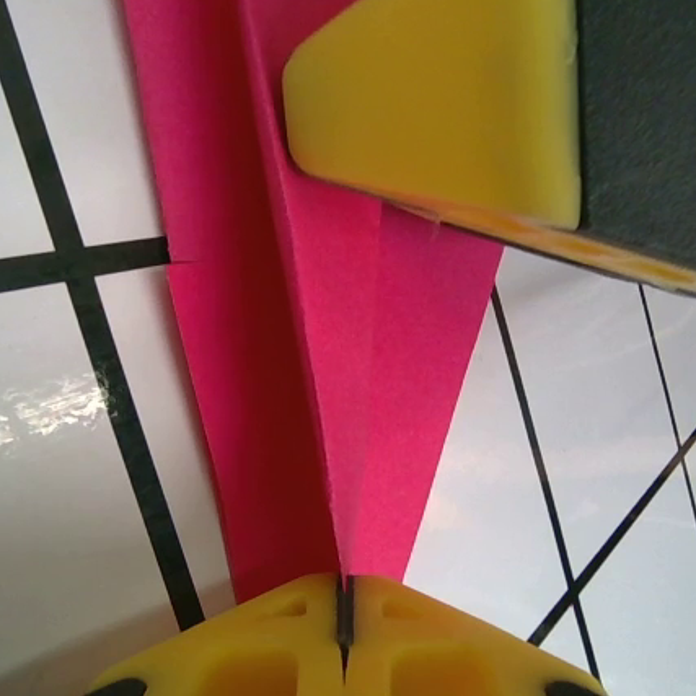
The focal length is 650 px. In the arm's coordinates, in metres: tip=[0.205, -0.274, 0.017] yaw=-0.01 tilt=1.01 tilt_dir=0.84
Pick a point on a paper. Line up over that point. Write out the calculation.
Paper: at (330, 308)
Going straight down, the gripper lands at: (299, 602)
Error right in the image ≈ -0.003 m
Error up in the image ≈ 0.045 m
Image right, in the arm's axes = (cos(yaw), sin(yaw)) = (cos(-0.01), sin(-0.01)) = (1.000, -0.010)
Image up, in the arm's axes = (-sin(yaw), cos(yaw)) = (0.010, 1.000)
Move = error right × image right + error up × image up = -0.003 × (1.000, -0.010) + 0.045 × (0.010, 1.000) = (-0.003, 0.045) m
Goal = tip + move = (0.205, -0.274) + (-0.003, 0.045) = (0.202, -0.229) m
Distance to move = √((-0.003)² + 0.045²) = 0.045 m
Lined up already (within 0.02 m)? 0.045 ≥ 0.02, so no
